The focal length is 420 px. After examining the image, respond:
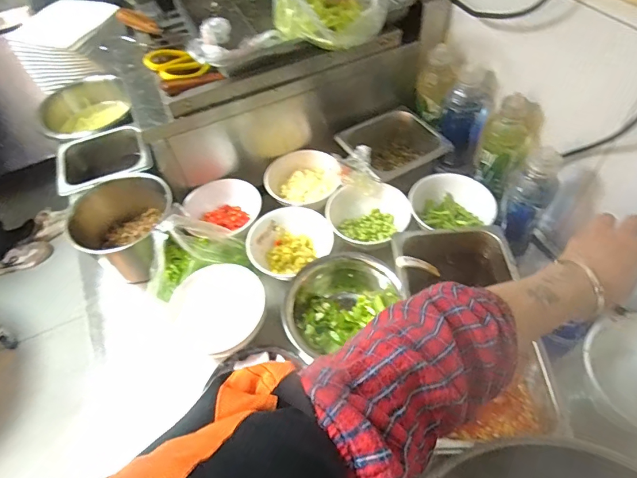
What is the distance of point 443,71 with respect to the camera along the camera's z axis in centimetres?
76.5

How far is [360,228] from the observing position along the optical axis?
78.3 cm

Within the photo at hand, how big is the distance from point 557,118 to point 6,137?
2441 mm

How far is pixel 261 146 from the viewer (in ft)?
3.289

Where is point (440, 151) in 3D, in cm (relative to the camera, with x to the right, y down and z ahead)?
(22.7, -16.4, 77.9)

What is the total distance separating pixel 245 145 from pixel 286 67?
0.272 metres

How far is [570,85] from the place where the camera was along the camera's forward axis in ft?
2.017

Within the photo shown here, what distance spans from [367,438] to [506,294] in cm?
22.3

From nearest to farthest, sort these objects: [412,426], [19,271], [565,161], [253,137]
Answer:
[412,426]
[565,161]
[253,137]
[19,271]

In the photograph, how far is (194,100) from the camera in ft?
2.245

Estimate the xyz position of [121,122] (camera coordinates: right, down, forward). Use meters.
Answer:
(-0.432, -0.256, 0.915)

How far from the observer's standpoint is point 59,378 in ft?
5.932

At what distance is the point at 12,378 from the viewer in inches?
67.64

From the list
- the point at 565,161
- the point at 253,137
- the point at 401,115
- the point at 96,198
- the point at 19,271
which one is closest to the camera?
the point at 565,161

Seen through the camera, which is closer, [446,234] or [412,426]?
[412,426]

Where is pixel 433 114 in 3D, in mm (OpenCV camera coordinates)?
(226, -246, 818)

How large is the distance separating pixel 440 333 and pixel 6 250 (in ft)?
6.990

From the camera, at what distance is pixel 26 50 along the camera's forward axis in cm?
105.6

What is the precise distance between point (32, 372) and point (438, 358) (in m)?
1.997

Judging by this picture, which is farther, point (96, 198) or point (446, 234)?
point (96, 198)

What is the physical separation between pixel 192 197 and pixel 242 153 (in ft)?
0.746

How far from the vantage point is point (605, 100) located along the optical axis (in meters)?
0.568

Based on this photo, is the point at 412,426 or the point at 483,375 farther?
the point at 483,375
